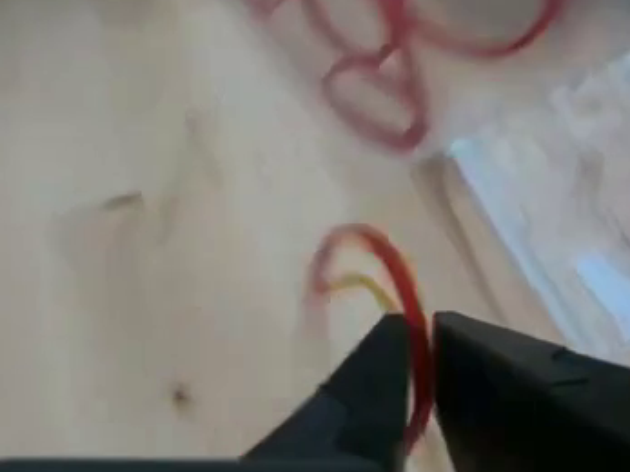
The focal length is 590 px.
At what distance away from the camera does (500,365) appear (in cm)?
7.7

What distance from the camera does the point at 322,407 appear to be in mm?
71

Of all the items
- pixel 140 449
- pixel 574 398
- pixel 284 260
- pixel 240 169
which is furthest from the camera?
pixel 240 169

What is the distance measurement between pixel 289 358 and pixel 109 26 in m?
0.207

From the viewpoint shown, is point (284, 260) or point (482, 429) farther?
point (284, 260)

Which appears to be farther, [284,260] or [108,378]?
[284,260]

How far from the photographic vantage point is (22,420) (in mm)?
228

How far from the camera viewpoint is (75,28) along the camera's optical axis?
32.1 centimetres

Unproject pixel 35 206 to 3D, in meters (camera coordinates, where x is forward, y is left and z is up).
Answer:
(0.270, 0.123, 0.013)

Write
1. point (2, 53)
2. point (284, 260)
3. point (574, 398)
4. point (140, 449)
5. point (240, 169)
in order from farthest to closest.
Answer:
point (2, 53)
point (240, 169)
point (284, 260)
point (140, 449)
point (574, 398)

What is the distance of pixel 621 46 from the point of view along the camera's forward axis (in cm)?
33.6

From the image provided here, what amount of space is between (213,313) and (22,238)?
0.090 metres

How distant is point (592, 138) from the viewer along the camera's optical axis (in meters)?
0.304

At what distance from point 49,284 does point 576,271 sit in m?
0.233

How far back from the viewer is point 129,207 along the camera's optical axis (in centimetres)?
27.2

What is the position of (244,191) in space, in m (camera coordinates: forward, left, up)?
(0.278, 0.032, 0.021)

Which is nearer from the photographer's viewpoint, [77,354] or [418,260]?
[77,354]

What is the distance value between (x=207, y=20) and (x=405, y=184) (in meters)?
0.146

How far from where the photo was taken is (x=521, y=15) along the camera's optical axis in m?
0.343

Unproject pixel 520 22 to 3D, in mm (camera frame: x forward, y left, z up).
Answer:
(340, -123, 127)

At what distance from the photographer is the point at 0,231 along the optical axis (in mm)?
263

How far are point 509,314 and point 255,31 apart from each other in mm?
203

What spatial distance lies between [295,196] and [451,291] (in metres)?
0.084
